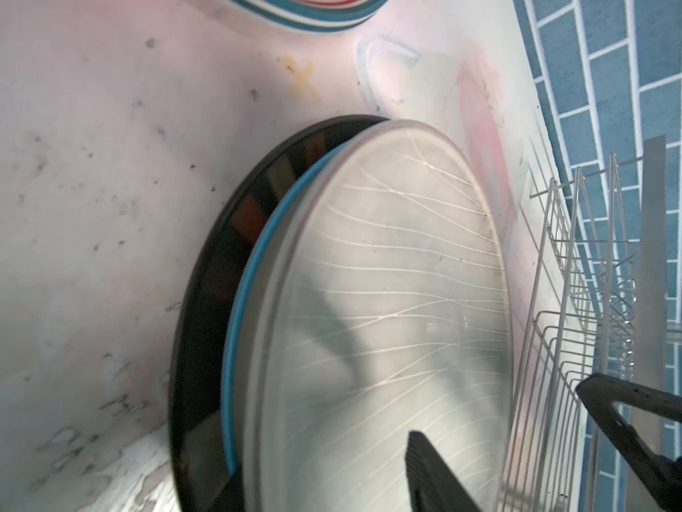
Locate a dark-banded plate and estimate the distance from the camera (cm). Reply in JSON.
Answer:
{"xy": [206, 310], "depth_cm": 8.6}

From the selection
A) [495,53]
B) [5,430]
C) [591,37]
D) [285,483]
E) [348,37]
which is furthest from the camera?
[591,37]

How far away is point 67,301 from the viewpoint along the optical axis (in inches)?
3.27

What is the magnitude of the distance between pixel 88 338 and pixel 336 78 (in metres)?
0.153

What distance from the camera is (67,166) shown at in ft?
0.282

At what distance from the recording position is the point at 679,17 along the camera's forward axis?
1.069 feet

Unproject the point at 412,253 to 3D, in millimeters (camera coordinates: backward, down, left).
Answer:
(-153, 0, -38)

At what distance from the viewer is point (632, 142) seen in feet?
1.380

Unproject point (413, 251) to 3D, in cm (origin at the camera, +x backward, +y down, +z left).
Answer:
(-15.4, -0.1, -3.9)

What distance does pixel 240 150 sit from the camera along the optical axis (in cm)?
12.2

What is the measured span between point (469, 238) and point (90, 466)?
0.205m

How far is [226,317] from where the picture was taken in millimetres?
93

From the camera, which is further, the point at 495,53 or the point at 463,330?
the point at 495,53

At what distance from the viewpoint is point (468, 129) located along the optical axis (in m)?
0.264

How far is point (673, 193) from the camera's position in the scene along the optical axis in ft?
1.453

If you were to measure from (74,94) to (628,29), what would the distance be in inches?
20.30

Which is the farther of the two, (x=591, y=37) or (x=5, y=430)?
(x=591, y=37)

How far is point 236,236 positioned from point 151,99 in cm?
5.4
